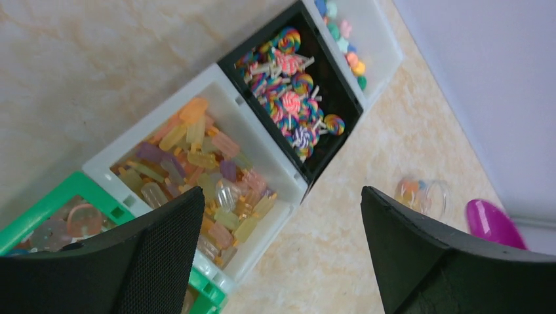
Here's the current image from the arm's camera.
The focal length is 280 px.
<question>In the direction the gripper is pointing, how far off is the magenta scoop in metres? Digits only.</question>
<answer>0.05</answer>
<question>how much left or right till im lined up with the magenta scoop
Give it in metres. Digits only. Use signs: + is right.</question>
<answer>0.22</answer>
